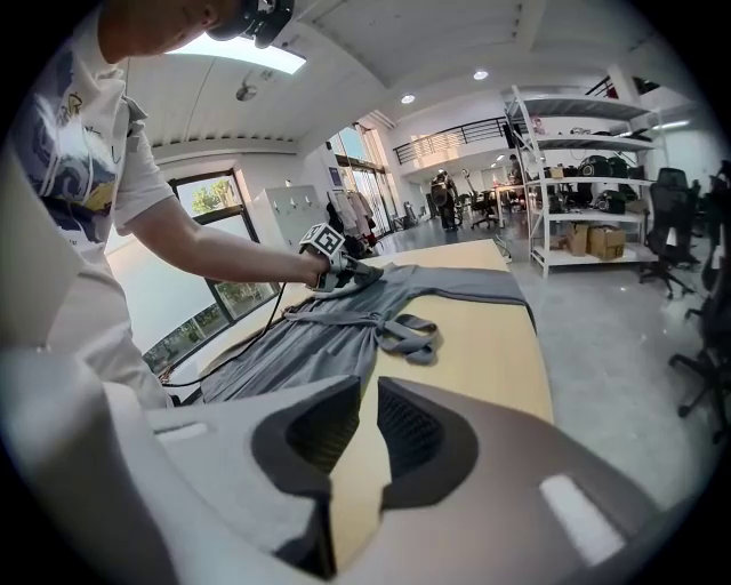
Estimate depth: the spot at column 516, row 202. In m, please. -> 3.568
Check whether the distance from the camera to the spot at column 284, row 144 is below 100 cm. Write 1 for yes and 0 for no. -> 0
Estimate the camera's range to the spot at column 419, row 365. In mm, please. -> 241
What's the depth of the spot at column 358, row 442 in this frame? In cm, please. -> 16.2
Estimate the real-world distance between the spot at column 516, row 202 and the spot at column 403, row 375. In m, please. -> 5.904
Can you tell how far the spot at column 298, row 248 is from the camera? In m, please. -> 2.254
